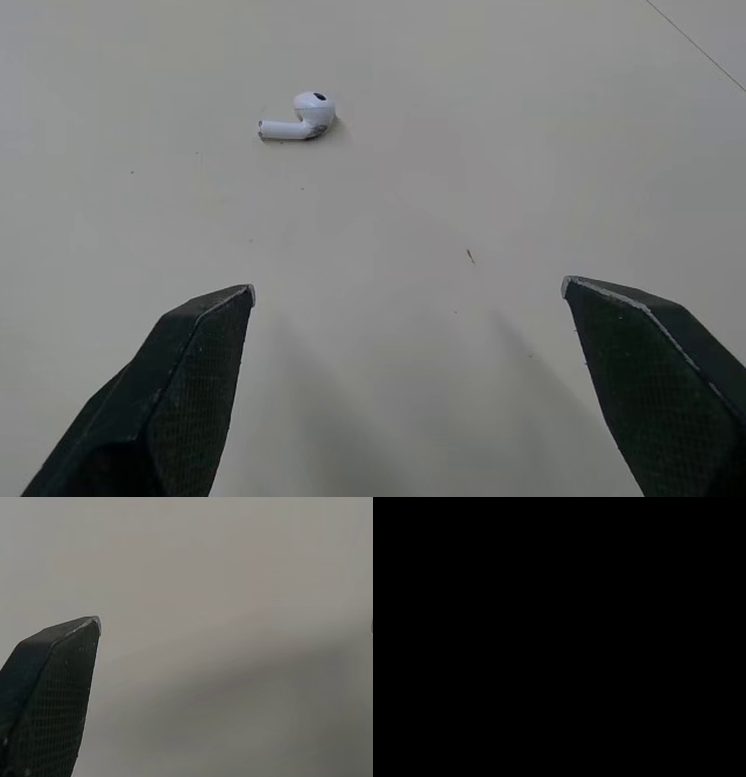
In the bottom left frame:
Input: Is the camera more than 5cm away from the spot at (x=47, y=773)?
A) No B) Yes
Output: B
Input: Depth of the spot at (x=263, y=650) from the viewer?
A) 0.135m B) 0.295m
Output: A
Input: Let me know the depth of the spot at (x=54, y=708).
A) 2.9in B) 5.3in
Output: A
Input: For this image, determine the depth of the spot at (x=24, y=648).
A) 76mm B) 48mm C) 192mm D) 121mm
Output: A
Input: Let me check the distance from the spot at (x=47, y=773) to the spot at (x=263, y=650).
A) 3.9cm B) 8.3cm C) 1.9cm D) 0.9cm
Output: B
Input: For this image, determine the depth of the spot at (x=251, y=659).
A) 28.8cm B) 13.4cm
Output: B
